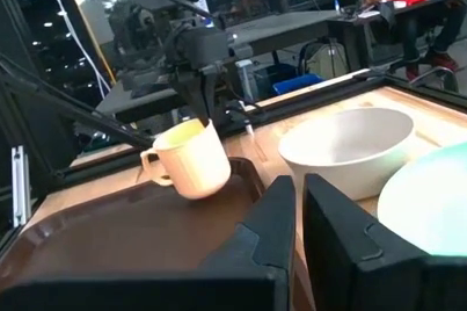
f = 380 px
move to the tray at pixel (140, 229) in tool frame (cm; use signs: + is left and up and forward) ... (17, -25, 33)
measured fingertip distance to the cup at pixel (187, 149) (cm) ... 40
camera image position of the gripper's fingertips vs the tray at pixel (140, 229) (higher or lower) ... higher
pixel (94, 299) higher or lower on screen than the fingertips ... lower
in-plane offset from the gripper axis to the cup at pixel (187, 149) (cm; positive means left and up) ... (11, -15)
